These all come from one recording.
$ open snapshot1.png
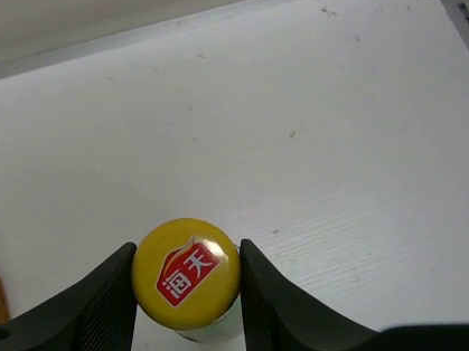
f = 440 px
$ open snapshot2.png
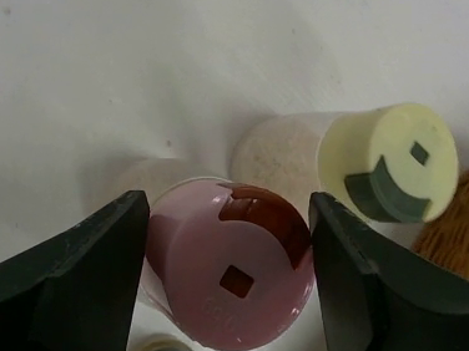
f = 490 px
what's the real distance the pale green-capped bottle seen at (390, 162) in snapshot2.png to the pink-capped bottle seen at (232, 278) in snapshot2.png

I get 3.2 in.

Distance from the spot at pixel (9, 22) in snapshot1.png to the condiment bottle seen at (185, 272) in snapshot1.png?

approx 15.0 in

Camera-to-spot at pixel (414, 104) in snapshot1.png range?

16.3 in or so.

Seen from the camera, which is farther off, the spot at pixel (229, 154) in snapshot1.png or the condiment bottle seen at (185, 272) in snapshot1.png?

The spot at pixel (229, 154) in snapshot1.png is more distant.

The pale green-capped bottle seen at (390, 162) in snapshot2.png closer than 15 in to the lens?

yes

